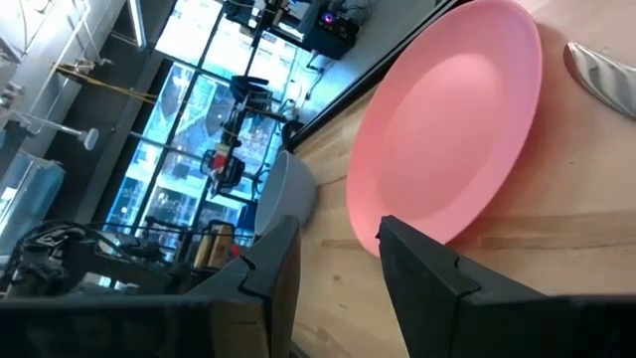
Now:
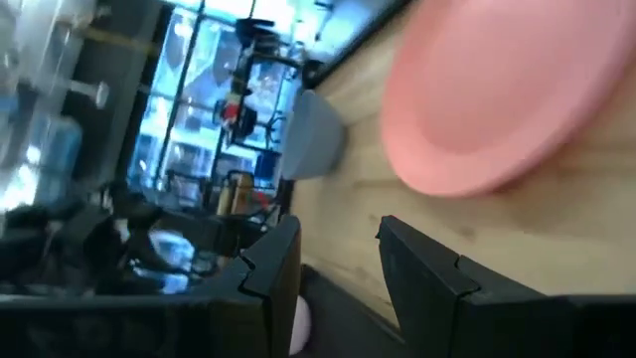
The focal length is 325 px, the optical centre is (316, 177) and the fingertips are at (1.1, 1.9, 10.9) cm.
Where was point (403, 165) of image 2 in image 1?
[362, 226]
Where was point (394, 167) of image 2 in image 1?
[354, 228]
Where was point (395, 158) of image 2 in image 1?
[355, 219]
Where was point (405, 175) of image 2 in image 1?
[362, 236]
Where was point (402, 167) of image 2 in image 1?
[361, 228]
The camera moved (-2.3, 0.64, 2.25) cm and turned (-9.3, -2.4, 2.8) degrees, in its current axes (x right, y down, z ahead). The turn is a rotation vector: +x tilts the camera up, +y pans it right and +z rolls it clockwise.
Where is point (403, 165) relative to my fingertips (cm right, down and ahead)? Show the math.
Same point in image 1: (362, 226)
Lens distortion: small
With the camera's turn undone = (362, 226) rotated by (9.3, 2.4, -2.8) degrees = (376, 170)
Shift in x = 376 - 403 = -27 px
Pixels from centre = 376 - 316 = 60 px
Depth = (focal length * move right - pixels from centre * move ahead) / shift = (325 * (-2.3) - 60 * 2.25) / (-27) = (-747.5 - 135) / (-27) = -882.5 / (-27) = 32.7 cm
Right of the camera ~ 8.9 cm
Down from the camera ~ -1.3 cm
From the fingertips = (right, down, depth) - fingertips = (8.9, -1.3, 32.7) - (1.1, 1.9, 10.9) = (7.8, -3.2, 21.8) cm
Between the fingers? no
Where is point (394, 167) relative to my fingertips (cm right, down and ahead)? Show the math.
Same point in image 1: (354, 228)
Lens distortion: small
With the camera's turn undone = (354, 228) rotated by (9.3, 2.4, -2.8) degrees = (369, 173)
Shift in x = 369 - 394 = -25 px
Pixels from centre = 369 - 316 = 53 px
Depth = (focal length * move right - pixels from centre * move ahead) / shift = (325 * (-2.3) - 53 * 2.25) / (-25) = (-747.5 - 119.25) / (-25) = -866.75 / (-25) = 34.7 cm
Right of the camera = (x - centre x) * depth / focal length = (394 - 316) * 34.7 / 325 = 8.3 cm
Down from the camera = (y - centre y) * depth / focal length = (167 - 177) * 34.7 / 325 = -1.1 cm
From the fingertips = (right, down, depth) - fingertips = (8.3, -1.1, 34.7) - (1.1, 1.9, 10.9) = (7.2, -3.0, 23.8) cm
Between the fingers? no
